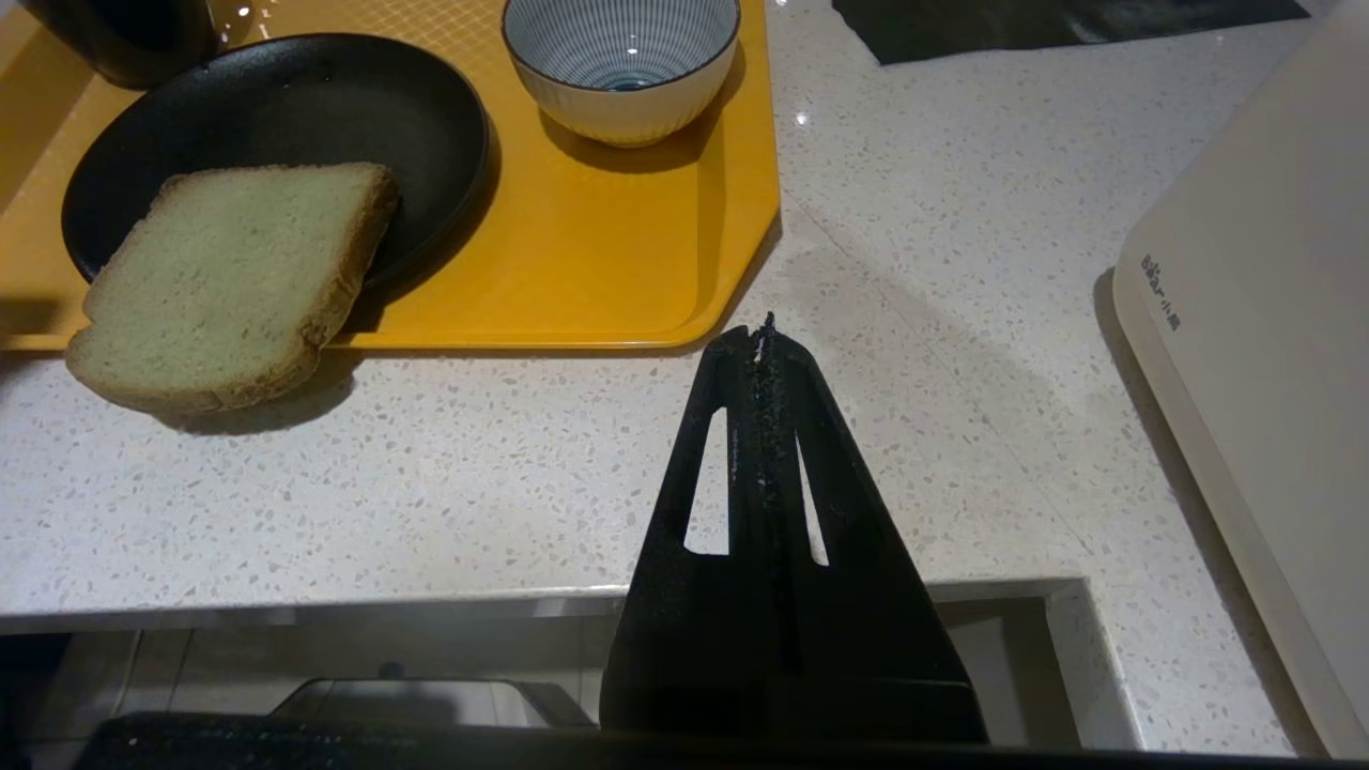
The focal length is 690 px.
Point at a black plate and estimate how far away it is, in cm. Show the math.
Location: (301, 107)
Endpoints: (88, 149), (490, 172)
Size in the image = sqrt((490 - 88)**2 + (172 - 149)**2) = 403 px
Physical size ~ 20.0 cm
Depth = focal length * physical size / size in the image = 690 * 20.0 / 403 = 34.2 cm
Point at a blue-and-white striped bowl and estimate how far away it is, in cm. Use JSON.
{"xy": [623, 58], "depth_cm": 36.1}
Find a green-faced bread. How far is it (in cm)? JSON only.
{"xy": [230, 282], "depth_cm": 27.4}
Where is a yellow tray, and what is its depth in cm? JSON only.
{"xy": [599, 257], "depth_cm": 31.4}
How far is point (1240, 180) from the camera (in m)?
0.23
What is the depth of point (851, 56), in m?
0.38
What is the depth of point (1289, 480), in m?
0.21
